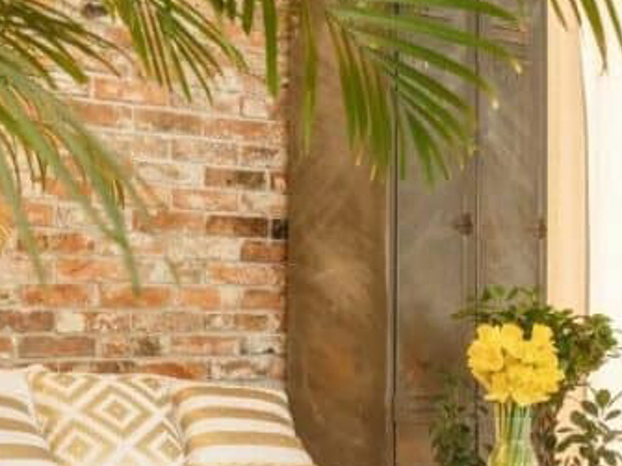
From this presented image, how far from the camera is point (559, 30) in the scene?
5.93 metres

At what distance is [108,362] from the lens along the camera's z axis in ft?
17.6

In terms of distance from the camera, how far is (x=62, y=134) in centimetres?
106

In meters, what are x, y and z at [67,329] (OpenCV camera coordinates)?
(-0.81, 0.32, 5.27)

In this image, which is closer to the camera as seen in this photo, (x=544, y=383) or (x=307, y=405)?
(x=544, y=383)

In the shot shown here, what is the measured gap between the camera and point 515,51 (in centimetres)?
557

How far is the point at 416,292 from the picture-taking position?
213 inches

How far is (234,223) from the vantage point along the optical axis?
5.63 m

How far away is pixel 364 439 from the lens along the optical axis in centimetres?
544

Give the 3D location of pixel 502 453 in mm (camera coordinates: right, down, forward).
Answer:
(419, 485, 3399)

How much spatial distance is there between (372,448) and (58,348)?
1.12 m

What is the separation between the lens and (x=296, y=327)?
5.76 metres

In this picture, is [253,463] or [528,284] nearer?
[253,463]

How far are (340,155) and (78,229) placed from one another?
37.9 inches

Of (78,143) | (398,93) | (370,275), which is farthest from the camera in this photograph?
(370,275)

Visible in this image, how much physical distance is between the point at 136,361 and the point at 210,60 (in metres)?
3.70

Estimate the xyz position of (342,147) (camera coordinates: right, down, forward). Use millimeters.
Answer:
(112, -302, 5553)

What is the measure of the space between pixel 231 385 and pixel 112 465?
70 centimetres

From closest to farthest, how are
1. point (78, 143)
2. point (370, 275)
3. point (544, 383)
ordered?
point (78, 143)
point (544, 383)
point (370, 275)

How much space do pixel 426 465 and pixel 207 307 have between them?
95 centimetres

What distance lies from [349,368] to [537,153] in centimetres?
106

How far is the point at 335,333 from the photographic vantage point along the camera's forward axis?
5570 mm

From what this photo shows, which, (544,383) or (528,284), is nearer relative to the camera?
(544,383)
